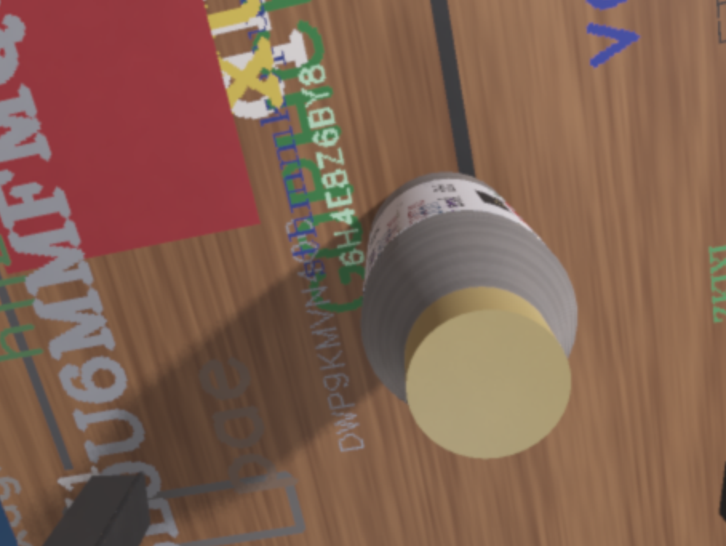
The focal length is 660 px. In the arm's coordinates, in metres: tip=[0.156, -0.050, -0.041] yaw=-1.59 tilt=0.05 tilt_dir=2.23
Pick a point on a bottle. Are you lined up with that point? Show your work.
Bottle: pixel (467, 316)
Going straight down, the gripper lands at: (422, 398)
Offset right in the image ≈ 0.007 m
Offset up in the image ≈ 0.023 m
Image right, in the arm's axes = (cos(yaw), sin(yaw)) = (cos(-1.59), sin(-1.59)) = (-0.019, -1.000)
Image up, in the arm's axes = (-sin(yaw), cos(yaw)) = (1.000, -0.019)
Move = offset right × image right + offset up × image up = 0.007 × (-0.019, -1.000) + 0.023 × (1.000, -0.019) = (0.023, -0.007) m
New position = tip + move = (0.156, -0.050) + (0.023, -0.007) = (0.179, -0.057) m
Length of the move = √(0.023² + (-0.007)²) = 0.024 m
Lined up (within 0.02 m)? 0.024 ≥ 0.02, so no
